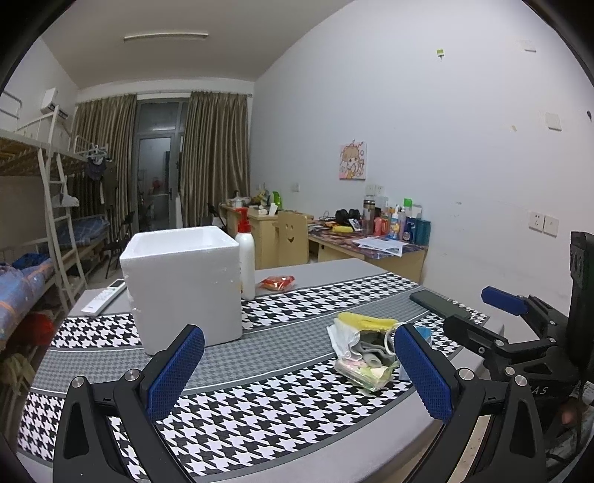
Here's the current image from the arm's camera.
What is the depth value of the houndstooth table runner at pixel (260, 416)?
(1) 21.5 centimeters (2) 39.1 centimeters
1
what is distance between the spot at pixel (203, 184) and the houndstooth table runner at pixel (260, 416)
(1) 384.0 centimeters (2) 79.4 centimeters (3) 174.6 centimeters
1
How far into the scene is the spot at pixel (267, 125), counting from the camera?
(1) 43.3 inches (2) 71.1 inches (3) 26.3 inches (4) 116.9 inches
4
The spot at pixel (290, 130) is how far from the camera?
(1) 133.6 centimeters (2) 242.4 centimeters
2
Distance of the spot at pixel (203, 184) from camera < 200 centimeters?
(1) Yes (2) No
2
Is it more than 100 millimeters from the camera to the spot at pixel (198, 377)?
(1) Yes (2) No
1
